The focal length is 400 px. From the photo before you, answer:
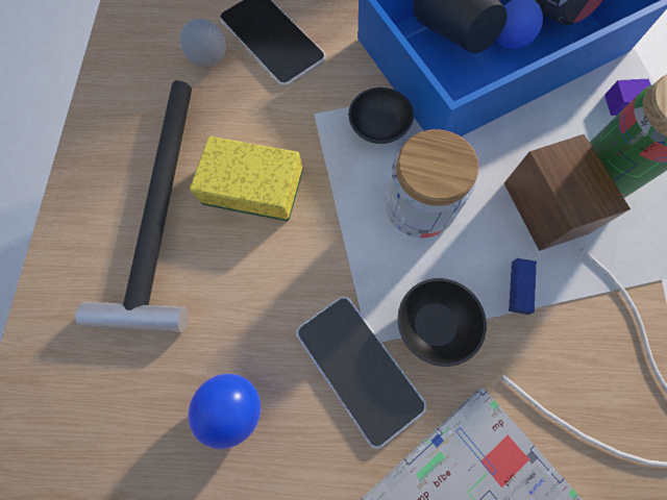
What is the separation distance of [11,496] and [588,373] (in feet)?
1.931

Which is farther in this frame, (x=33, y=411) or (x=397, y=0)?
(x=397, y=0)

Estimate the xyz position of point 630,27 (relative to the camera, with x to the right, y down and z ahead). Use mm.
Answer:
(342, -257, 458)

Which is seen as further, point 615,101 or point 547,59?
point 615,101

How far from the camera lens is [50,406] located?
0.415 metres

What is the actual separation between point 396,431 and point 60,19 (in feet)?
6.764

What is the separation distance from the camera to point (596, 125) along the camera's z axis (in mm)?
492

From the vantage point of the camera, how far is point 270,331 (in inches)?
16.96

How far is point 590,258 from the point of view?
1.436 feet

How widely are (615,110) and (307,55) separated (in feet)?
1.290

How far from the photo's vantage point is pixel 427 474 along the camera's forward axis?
0.373 m

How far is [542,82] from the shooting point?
1.550ft

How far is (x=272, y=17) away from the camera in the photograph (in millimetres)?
556

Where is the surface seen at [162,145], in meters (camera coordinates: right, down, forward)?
(-0.206, -0.126, 0.478)

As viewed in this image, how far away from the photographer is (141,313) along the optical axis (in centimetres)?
41.5

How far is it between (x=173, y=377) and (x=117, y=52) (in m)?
0.454

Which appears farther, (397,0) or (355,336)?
(397,0)
